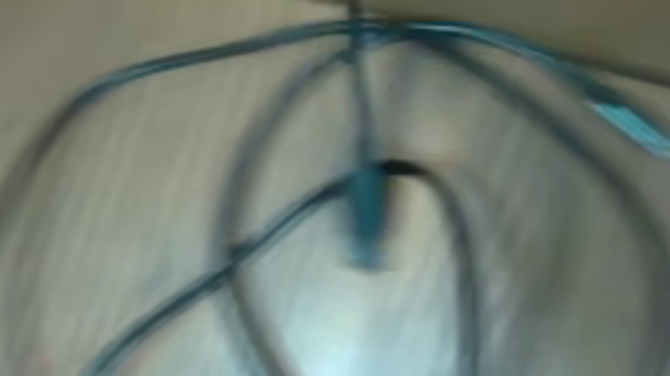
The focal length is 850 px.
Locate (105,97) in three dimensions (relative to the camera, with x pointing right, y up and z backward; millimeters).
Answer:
(-91, 36, -331)

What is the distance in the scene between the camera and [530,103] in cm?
29.5

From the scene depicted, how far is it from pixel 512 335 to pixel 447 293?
25mm

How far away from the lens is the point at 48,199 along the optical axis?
33.2cm

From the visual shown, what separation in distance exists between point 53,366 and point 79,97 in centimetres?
10.5

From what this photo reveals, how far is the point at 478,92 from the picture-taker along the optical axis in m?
0.299

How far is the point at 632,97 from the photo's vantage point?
28.8 cm

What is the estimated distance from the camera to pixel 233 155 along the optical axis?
0.317m

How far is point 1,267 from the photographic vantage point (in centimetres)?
33.3

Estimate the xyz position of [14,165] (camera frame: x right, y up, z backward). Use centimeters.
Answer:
(-13.0, 0.9, -33.7)

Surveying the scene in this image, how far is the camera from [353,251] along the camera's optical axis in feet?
0.993

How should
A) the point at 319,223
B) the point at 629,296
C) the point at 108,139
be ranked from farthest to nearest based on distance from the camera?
the point at 108,139 > the point at 319,223 > the point at 629,296

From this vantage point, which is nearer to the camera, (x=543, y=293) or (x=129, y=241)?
(x=543, y=293)

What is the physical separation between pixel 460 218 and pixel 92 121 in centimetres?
14.8

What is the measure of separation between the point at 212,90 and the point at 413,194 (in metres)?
0.087

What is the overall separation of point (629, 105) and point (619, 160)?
0.062ft

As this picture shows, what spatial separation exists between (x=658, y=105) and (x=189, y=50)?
0.171 metres

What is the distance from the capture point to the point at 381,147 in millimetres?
305

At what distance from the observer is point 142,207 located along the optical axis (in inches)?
12.70

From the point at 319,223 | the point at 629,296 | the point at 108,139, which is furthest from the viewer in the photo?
the point at 108,139

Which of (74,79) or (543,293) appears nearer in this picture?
(543,293)

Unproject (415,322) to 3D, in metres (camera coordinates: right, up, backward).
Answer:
(0.027, -0.046, -0.296)
